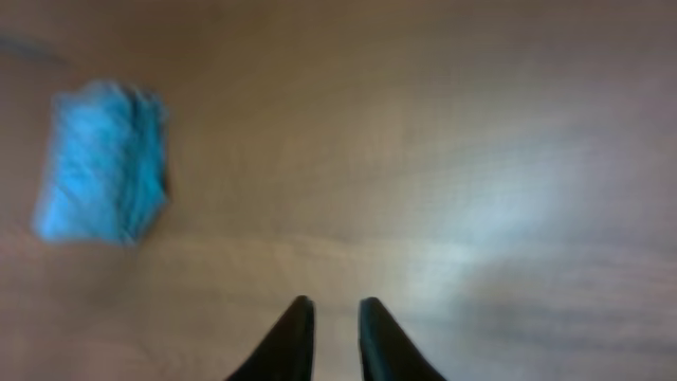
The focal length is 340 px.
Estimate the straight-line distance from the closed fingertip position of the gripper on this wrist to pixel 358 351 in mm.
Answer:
322

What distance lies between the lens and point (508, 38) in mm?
388

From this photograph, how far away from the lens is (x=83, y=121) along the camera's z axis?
576 mm

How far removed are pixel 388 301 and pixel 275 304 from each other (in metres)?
0.147

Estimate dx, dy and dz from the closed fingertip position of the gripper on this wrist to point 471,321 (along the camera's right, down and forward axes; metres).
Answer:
(0.136, 0.097, 0.247)

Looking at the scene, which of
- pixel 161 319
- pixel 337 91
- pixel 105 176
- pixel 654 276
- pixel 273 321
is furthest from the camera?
pixel 105 176

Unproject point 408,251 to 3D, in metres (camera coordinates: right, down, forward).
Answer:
(0.081, 0.069, 0.382)

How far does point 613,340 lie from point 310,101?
0.418m

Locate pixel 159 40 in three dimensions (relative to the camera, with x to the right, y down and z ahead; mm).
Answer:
(-337, -283, 651)

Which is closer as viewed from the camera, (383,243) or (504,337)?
(504,337)

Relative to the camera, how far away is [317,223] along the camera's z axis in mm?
434

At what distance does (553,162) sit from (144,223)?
55.5 centimetres

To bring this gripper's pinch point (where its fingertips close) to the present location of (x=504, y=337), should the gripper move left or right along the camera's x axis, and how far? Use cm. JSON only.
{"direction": "right", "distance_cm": 16.3}

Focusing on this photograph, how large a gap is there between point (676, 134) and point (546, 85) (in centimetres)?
11.7

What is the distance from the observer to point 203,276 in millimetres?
488

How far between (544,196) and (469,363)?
18.1cm

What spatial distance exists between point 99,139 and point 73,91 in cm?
30.6

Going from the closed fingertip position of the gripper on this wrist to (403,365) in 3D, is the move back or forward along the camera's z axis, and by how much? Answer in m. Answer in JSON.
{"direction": "back", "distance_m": 0.037}

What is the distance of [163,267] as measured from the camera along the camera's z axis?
52.3cm

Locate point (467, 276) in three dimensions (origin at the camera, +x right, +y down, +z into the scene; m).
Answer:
(0.135, 0.090, 0.353)

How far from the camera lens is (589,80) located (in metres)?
0.346

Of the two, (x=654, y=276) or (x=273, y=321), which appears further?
(x=273, y=321)

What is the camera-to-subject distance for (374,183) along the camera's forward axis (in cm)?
41.5

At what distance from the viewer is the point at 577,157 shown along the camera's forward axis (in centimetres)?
33.6

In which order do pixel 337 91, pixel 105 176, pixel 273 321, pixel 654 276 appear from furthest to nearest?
pixel 105 176, pixel 337 91, pixel 273 321, pixel 654 276

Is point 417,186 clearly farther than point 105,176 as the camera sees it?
No

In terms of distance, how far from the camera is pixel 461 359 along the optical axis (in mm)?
339
